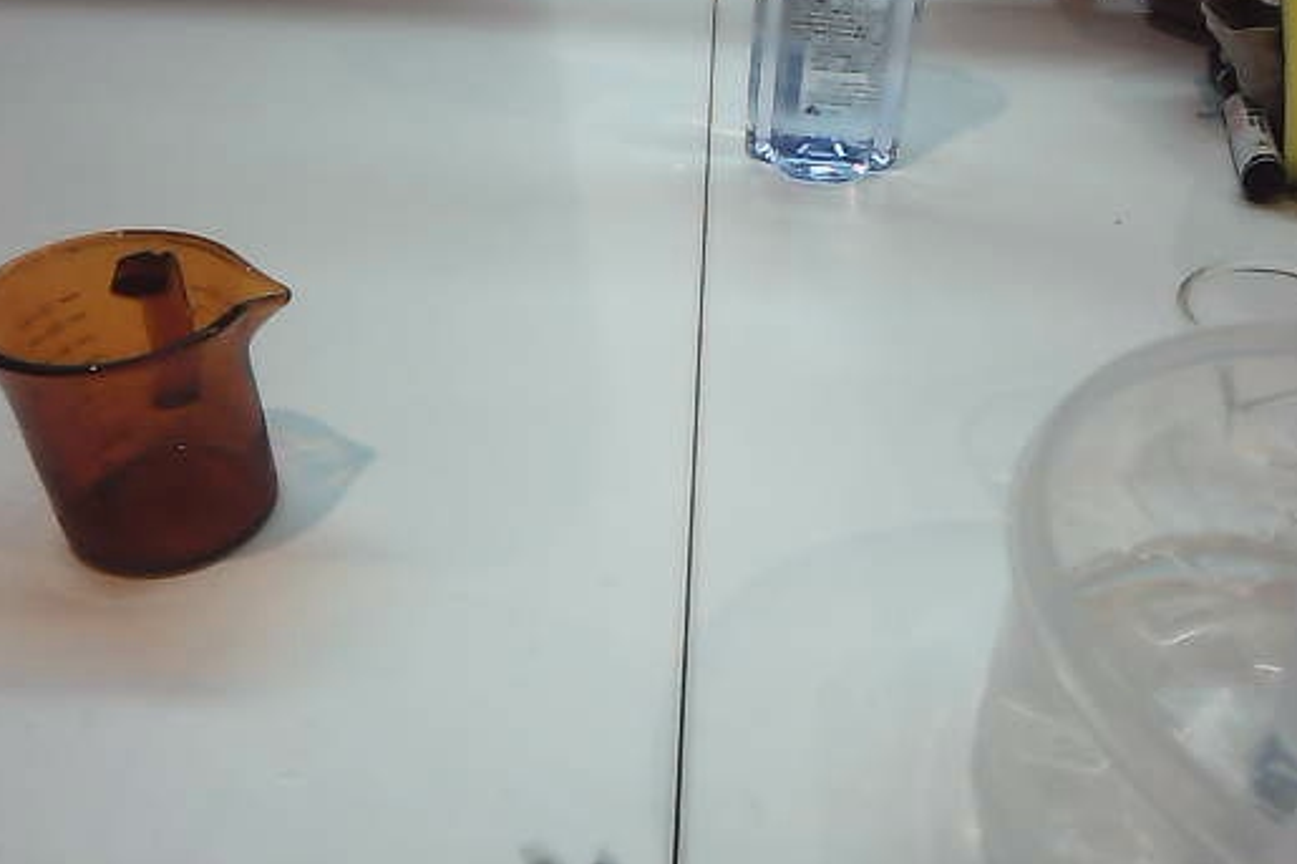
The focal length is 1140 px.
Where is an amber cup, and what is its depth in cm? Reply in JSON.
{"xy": [112, 333], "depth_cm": 27.0}
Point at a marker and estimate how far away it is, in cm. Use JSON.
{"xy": [1255, 154], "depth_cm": 45.1}
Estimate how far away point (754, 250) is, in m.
0.40
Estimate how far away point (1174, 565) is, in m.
0.26
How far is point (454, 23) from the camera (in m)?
0.56
